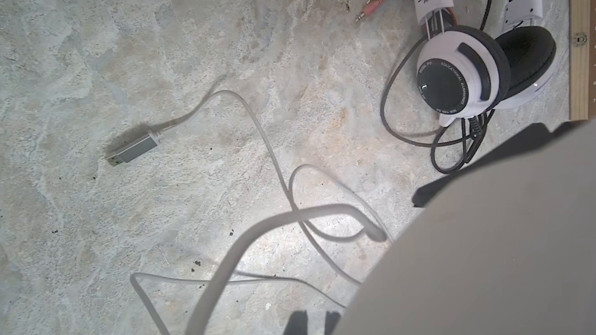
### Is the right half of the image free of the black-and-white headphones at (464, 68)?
no

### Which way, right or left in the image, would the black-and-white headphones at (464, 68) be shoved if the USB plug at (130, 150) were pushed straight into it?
right

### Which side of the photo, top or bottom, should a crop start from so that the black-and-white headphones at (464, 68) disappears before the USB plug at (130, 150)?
top

